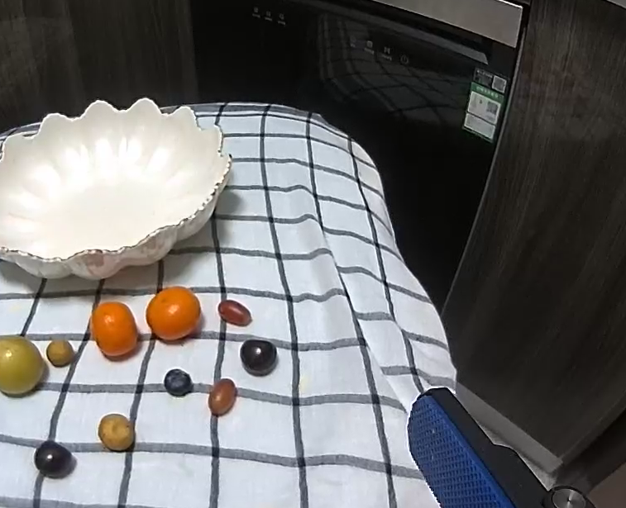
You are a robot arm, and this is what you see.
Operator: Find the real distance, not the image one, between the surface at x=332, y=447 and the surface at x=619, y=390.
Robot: 517mm
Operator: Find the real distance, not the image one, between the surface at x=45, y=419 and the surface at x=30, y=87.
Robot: 613mm
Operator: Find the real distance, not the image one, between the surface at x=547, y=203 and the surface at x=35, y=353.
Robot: 579mm
